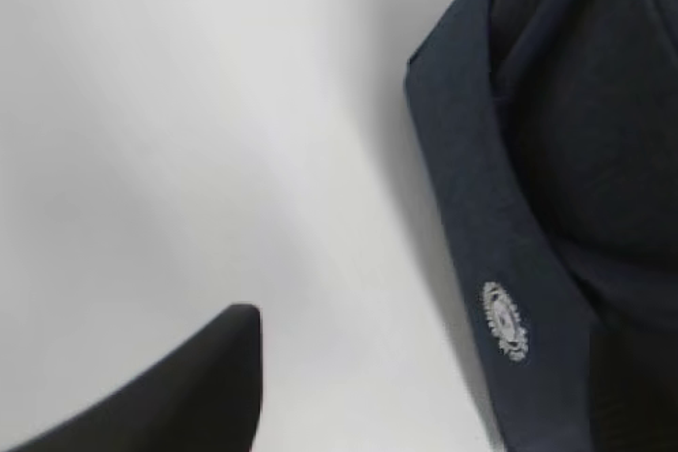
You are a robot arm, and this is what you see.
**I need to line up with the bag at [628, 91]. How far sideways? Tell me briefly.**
6.3 centimeters right, approximately.

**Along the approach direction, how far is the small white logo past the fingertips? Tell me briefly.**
I'd say 14.8 centimeters.

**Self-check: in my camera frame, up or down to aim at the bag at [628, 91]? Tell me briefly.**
Up from the camera's view.

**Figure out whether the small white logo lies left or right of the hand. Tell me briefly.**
right

